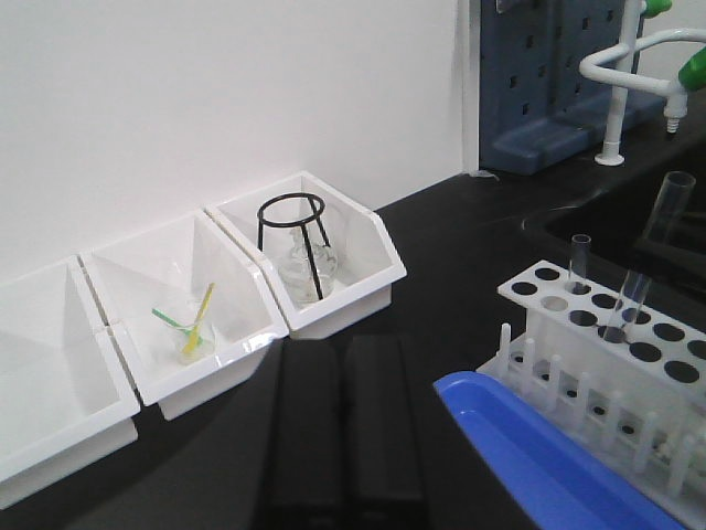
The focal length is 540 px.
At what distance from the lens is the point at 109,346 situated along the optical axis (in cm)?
51.0

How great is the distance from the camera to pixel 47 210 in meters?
0.620

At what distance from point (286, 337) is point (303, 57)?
0.369m

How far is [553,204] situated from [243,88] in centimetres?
48.9

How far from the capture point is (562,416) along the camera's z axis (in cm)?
49.4

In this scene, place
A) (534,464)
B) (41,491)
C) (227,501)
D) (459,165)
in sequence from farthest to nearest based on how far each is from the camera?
(459,165) > (41,491) > (534,464) > (227,501)

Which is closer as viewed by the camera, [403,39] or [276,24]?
[276,24]

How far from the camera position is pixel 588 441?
0.470 m

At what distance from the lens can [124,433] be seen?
53.2cm

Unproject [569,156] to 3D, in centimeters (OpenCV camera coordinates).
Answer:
(40.3, -14.8, 94.6)

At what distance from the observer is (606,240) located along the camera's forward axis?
0.735 metres

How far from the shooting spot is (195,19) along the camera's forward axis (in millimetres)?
626

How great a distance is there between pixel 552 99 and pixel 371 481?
101.7 cm

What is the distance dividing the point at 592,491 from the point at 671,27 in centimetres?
108.7

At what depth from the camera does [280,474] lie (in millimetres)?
78

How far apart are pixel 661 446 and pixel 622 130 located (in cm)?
69.9

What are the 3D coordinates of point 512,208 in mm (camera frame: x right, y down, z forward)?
(268, -51, 835)

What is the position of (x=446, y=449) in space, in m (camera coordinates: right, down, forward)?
(0.017, 0.033, 0.086)

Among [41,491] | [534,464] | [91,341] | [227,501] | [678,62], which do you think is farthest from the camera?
[678,62]

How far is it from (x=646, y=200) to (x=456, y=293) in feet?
1.483

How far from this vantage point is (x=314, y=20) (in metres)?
0.706

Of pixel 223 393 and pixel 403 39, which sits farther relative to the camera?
pixel 403 39

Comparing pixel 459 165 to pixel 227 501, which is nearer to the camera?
pixel 227 501
